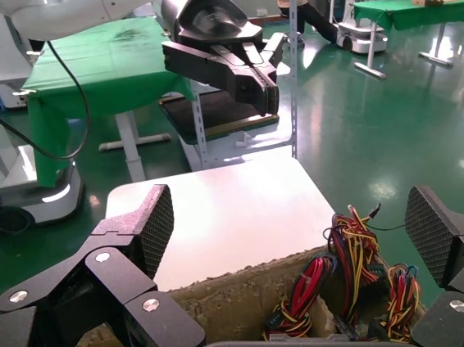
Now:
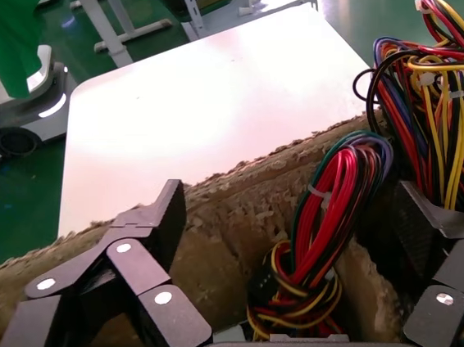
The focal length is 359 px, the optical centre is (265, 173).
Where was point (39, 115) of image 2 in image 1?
[42, 200]
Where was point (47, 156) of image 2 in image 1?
[37, 238]
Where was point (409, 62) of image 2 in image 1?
[343, 229]
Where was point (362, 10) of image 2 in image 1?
[330, 153]
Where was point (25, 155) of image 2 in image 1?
[14, 234]
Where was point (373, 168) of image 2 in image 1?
[328, 267]
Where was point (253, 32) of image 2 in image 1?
[252, 169]
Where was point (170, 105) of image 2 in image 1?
[187, 214]
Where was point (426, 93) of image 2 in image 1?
[349, 241]
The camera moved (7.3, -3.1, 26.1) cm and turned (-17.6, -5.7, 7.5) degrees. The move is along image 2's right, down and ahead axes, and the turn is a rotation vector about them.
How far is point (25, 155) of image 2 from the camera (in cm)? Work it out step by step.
Match in image 1: (14, 234)
Lens distortion: small
Without the rotation = (14, 234) rotated by (17.6, 5.7, -7.5) degrees = (70, 150)
Disparity in x = 70 - 25 = 45 px
Pixels from centre = 70 - 265 = -195 px
Depth = (focal length · move right - pixels from centre · move ahead) / disparity = (359 · 7.3 - (-195) · 26.1) / 45 = (2620.7 - (-5089.5)) / 45 = 7710.2 / 45 = 171.3 cm
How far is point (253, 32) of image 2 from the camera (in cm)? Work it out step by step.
Match in image 1: (252, 169)
Lens distortion: small
Without the rotation = (252, 169) rotated by (17.6, 5.7, -7.5) degrees = (280, 54)
Disparity in x = 280 - 253 = 27 px
Pixels from centre = 280 - 265 = 15 px
Depth = (focal length · move right - pixels from centre · move ahead) / disparity = (359 · 7.3 - 15 · 26.1) / 27 = (2620.7 - 391.5) / 27 = 2229.2 / 27 = 82.6 cm
